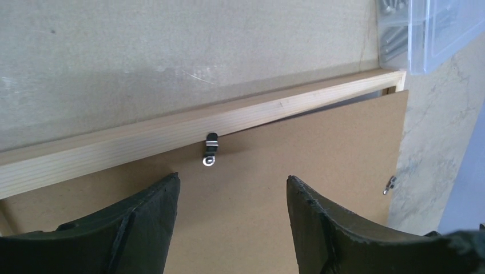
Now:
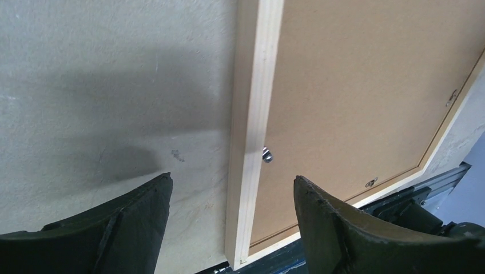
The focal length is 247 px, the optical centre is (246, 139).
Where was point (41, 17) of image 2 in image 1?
out of view
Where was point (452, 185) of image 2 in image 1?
out of view
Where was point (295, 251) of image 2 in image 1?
out of view
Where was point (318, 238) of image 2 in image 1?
on the gripper
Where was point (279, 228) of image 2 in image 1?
out of view
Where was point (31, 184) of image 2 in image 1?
out of view
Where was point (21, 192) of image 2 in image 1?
out of view
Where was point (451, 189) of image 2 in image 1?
out of view
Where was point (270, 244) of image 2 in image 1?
out of view
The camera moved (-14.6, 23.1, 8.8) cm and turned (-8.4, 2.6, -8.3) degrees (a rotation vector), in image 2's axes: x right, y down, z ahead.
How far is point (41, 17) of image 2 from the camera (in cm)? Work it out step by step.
Same point in image 1: out of view, so can't triangulate
Depth ≈ 9.4 cm
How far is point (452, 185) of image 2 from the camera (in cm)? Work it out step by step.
Same point in image 1: out of view, so can't triangulate
Depth ≈ 63.1 cm
